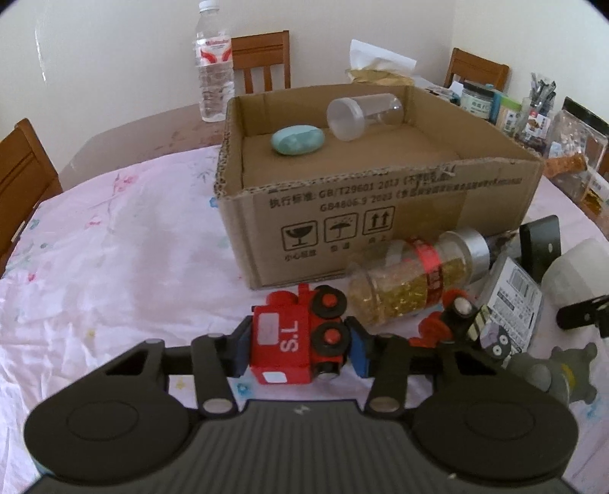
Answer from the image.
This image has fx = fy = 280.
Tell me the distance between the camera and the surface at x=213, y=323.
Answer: approx. 16.6 cm
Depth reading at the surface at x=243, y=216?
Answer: approx. 14.0 cm
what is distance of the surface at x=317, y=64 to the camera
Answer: approx. 107.5 cm
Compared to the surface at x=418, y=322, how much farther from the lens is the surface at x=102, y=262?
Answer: approx. 3.6 cm
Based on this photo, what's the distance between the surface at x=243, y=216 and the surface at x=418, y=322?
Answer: approx. 12.2 cm
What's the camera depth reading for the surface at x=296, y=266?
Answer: approx. 17.5 cm
